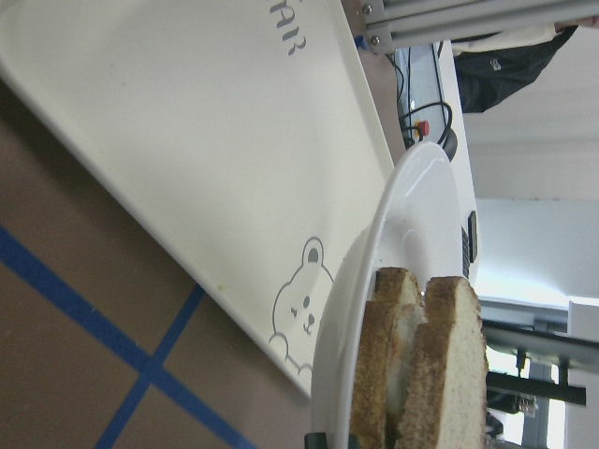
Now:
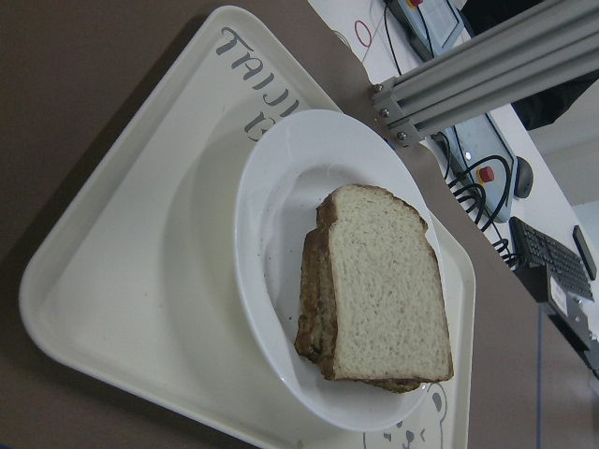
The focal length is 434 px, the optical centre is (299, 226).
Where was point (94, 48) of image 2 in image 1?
out of view
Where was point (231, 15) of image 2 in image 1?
out of view
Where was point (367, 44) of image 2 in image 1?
hidden
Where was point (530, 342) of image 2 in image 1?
hidden
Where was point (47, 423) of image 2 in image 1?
out of view
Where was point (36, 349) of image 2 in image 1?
out of view
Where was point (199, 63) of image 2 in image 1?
out of view
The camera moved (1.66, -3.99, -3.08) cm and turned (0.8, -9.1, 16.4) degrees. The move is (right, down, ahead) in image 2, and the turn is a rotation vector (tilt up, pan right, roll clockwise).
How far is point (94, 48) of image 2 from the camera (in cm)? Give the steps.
In image 1: out of view, so can't triangulate
Depth ≈ 23.8 cm
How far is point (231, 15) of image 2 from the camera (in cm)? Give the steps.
In image 1: out of view, so can't triangulate
Depth ≈ 31.2 cm
